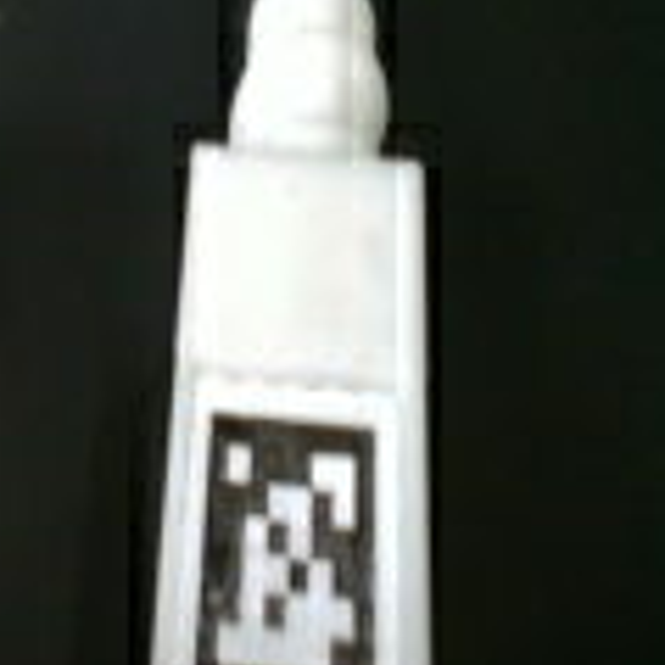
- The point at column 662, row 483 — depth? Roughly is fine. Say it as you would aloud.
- One hundred thirty-nine millimetres
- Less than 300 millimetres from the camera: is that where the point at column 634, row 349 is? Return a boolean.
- True
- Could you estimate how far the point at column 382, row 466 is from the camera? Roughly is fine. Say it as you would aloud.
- One hundred three millimetres
